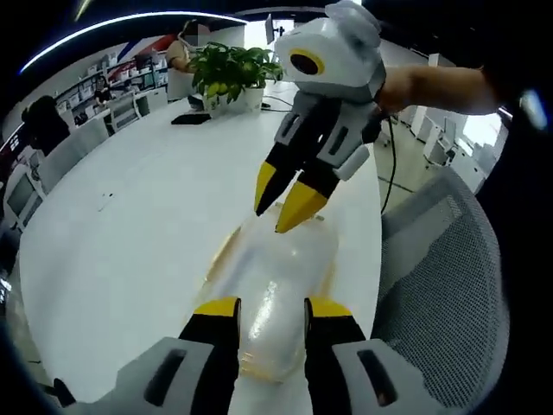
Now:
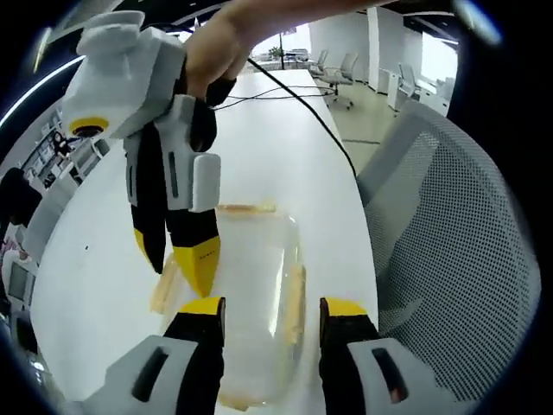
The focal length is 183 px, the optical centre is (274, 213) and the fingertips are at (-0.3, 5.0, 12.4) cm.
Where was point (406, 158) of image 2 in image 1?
[429, 213]
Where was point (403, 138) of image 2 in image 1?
[432, 195]
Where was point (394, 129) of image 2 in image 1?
[427, 185]
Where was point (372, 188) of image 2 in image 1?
[394, 229]
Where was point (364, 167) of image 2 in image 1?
[392, 208]
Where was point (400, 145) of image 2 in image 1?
[427, 200]
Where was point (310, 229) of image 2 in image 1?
[346, 249]
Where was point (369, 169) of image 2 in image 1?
[396, 211]
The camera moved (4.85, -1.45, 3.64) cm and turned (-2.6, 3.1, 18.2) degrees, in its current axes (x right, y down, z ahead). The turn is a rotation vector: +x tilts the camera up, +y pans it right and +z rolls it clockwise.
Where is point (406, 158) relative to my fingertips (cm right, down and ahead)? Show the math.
In image 1: (429, 213)
Lens distortion: too large to triangulate
Depth ≈ 20.0 cm
Right of the camera ≈ 18.8 cm
Down from the camera ≈ -7.8 cm
Offset = (right, down, depth) - fingertips = (18.8, -7.8, 20.0) - (-0.3, 5.0, 12.4) = (19.1, -12.8, 7.6) cm
Would the fingertips close on that exact spot? no
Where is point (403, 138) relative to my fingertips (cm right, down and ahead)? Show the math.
In image 1: (432, 195)
Lens distortion: too large to triangulate
Depth ≈ 19.1 cm
Right of the camera ≈ 18.1 cm
Down from the camera ≈ -10.5 cm
Offset = (right, down, depth) - fingertips = (18.1, -10.5, 19.1) - (-0.3, 5.0, 12.4) = (18.4, -15.5, 6.7) cm
Would the fingertips close on that exact spot? no
